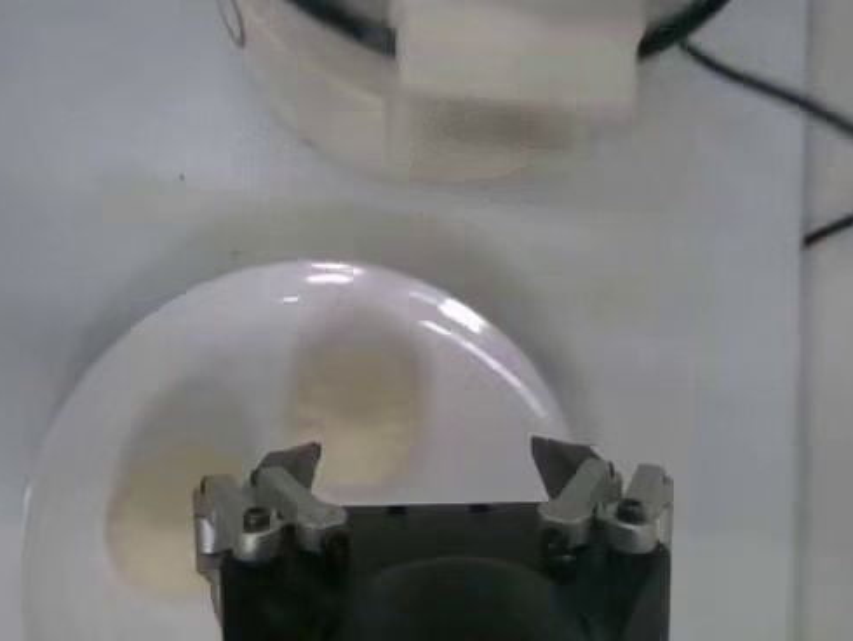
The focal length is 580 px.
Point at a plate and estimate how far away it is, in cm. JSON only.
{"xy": [329, 352], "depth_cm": 34.3}
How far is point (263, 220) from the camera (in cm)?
36.1
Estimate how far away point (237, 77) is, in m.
0.372
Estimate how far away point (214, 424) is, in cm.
33.1
